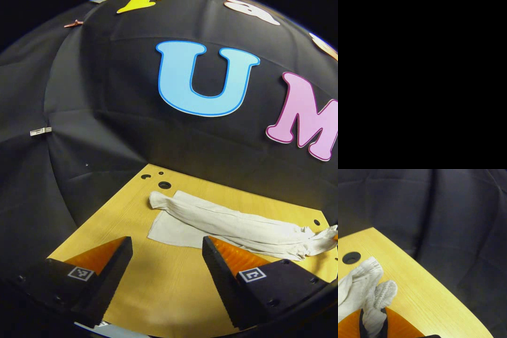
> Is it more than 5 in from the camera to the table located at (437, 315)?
yes
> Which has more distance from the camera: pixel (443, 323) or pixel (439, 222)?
pixel (439, 222)
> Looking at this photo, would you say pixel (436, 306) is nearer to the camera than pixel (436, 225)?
yes
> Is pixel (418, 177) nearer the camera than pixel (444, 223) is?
yes
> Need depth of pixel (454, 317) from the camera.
approximately 7.0 in
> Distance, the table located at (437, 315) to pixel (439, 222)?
approximately 15.1 in
